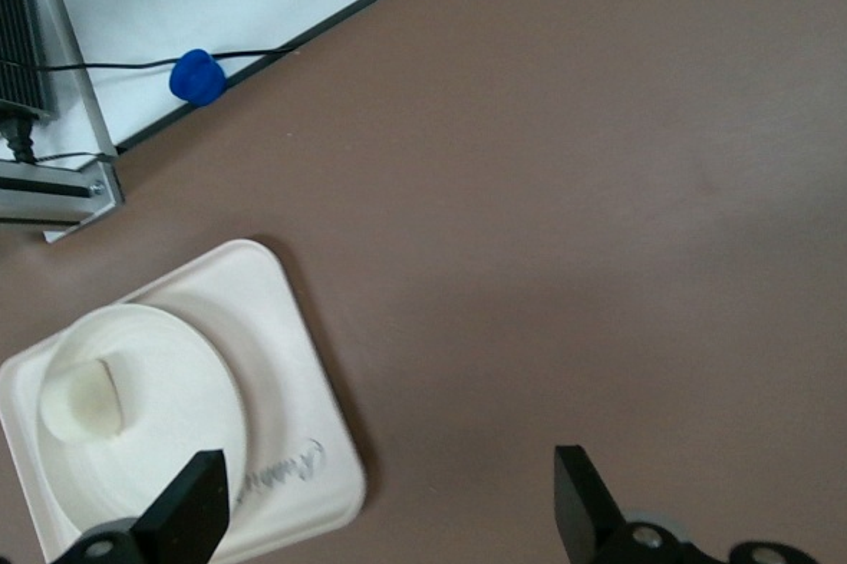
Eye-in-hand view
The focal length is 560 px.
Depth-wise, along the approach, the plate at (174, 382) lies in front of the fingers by 10 in.
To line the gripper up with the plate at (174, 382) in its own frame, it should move 7 in left and 3 in down.
